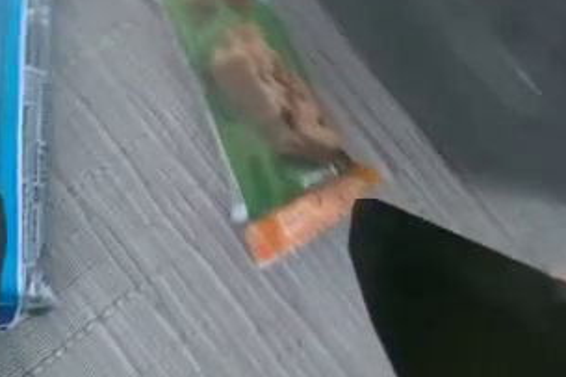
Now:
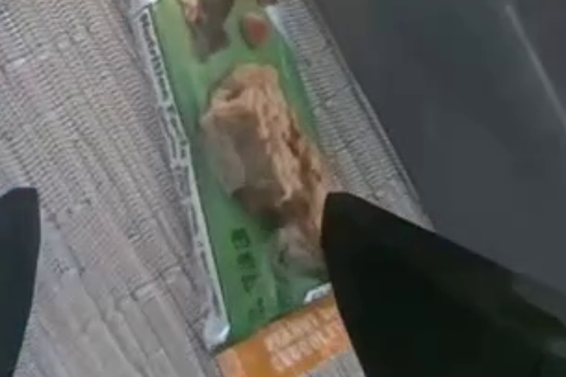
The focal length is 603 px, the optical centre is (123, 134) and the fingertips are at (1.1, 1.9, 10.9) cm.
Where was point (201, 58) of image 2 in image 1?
[201, 26]
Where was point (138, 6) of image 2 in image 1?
out of view
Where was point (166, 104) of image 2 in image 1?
[187, 62]
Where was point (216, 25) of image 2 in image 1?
[208, 2]
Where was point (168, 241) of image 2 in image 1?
[204, 156]
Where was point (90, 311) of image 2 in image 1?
[155, 210]
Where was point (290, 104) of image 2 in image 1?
[273, 48]
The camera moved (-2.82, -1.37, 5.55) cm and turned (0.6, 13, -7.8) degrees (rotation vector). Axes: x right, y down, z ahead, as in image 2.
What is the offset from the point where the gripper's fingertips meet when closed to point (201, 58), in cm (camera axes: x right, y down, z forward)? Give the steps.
Match in image 1: (201, 26)
Lens distortion: small
Corrected for the turn = (201, 26) rotated by (-0.6, -13, 7.8) degrees = (77, 35)
Parallax in x = 77 - 201 = -124 px
Pixels from centre = 77 - 123 = -46 px
Depth = (focal length × move right - pixels from centre × move ahead) / parallax = (603 × (-2.82) - (-46) × 5.55) / (-124) = (-1700.46 - (-255.3)) / (-124) = -1445.16 / (-124) = 11.7 cm
Right of the camera = (x - centre x) × depth / focal length = (201 - 123) × 11.7 / 603 = 1.5 cm
Down from the camera = (y - centre y) × depth / focal length = (58 - 134) × 11.7 / 603 = -1.5 cm
Offset = (right, down, depth) - fingertips = (1.5, -1.5, 11.7) - (1.1, 1.9, 10.9) = (0.4, -3.4, 0.8) cm
Is that point where the fingertips would close? no
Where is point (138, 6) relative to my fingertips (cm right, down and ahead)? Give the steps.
Match in image 1: out of view, so can't triangulate
Estimated depth ≈ 12.2 cm
Right of the camera = (x - centre x) × depth / focal length = (138 - 123) × 12.2 / 603 = 0.3 cm
Down from the camera = (y - centre y) × depth / focal length = (6 - 134) × 12.2 / 603 = -2.6 cm
Offset = (right, down, depth) - fingertips = (0.3, -2.6, 12.2) - (1.1, 1.9, 10.9) = (-0.8, -4.5, 1.3) cm
Is that point where the fingertips would close? no
